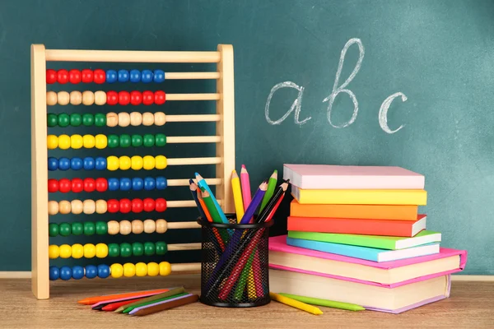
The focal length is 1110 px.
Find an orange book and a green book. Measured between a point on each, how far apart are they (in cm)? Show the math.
Orange book: pixel (358, 226), depth ≈ 127.6 cm
Green book: pixel (370, 238), depth ≈ 126.0 cm
Difference in the image plane ≈ 1.8 cm
Depth difference = 127.6 − 126.0 = 1.6 cm
Distance = √(difference in the image plane² + depth difference²) = √(1.8² + 1.6²) = 2.4 cm
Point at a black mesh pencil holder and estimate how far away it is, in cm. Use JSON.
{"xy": [235, 263], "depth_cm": 125.6}
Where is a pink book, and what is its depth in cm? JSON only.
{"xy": [352, 177], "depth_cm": 129.2}
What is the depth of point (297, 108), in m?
1.441
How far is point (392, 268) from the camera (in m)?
1.226
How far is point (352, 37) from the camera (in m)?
1.438
